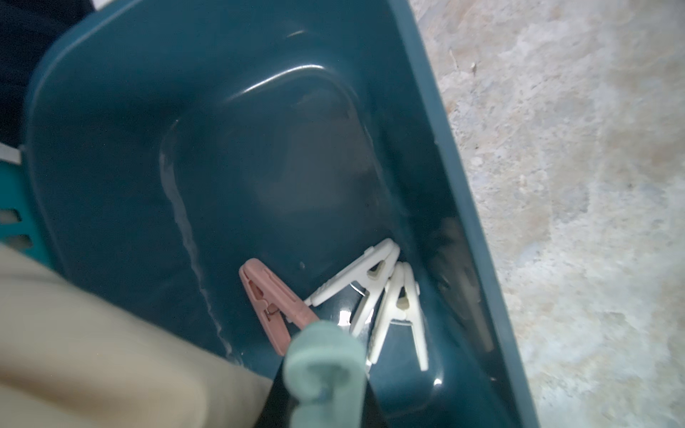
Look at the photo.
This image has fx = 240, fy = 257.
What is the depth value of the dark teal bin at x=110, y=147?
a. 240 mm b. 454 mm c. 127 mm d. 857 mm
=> c. 127 mm
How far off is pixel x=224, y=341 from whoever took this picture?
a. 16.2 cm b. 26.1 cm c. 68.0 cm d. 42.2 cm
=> a. 16.2 cm
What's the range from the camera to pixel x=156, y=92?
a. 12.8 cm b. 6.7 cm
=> a. 12.8 cm
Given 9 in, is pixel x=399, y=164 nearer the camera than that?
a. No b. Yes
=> b. Yes
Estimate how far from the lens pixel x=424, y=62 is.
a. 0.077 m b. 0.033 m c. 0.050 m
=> a. 0.077 m
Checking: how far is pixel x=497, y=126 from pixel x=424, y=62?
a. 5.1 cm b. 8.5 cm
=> b. 8.5 cm
